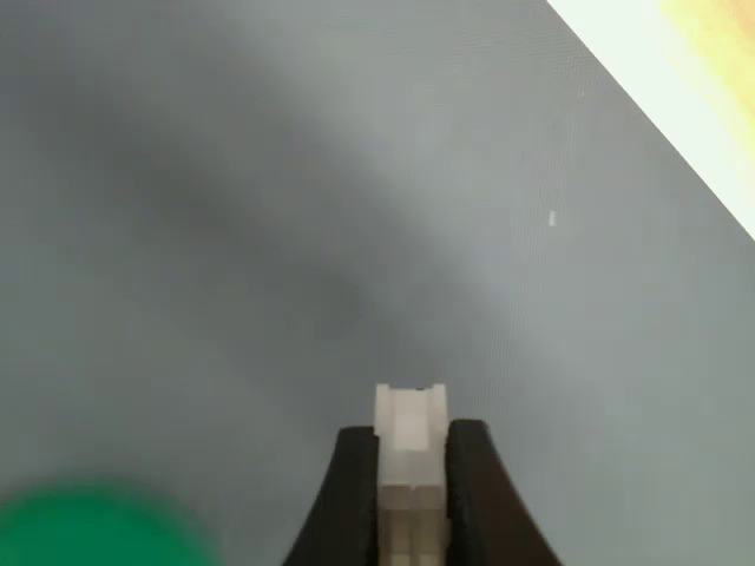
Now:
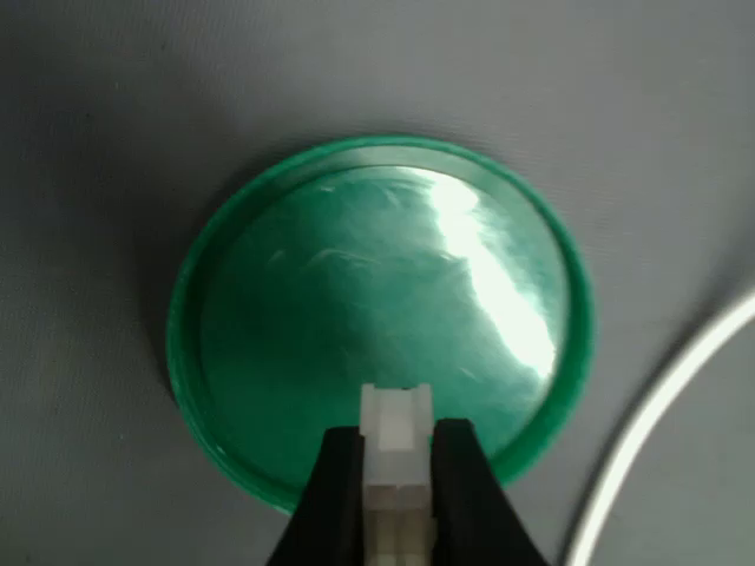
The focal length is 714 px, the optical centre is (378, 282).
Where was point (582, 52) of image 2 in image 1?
[147, 435]
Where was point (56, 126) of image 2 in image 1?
out of view
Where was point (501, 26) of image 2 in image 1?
[95, 432]
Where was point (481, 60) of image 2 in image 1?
[90, 451]
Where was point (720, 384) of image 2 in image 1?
out of view
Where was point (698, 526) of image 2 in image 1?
out of view
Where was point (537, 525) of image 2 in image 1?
out of view
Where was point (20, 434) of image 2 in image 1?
out of view
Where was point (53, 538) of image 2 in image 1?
out of view
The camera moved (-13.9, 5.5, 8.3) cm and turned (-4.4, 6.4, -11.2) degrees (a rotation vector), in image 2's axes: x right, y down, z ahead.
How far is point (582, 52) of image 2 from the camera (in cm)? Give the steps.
Same point in image 1: (147, 435)
Lens distortion: small
With the camera's turn undone = (147, 435) rotated by (4.4, -6.4, 11.2) degrees = (38, 327)
Disparity in x = 38 - 582 = -544 px
Pixels from centre = 38 - 378 = -340 px
Depth = (focal length * move right - pixels from centre * move ahead) / disparity = (714 * (-13.9) - (-340) * 8.3) / (-544) = (-9924.6 - (-2822)) / (-544) = -7102.6 / (-544) = 13.1 cm
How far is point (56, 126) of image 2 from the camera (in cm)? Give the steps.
Same point in image 1: out of view, so can't triangulate
Depth ≈ 13.1 cm
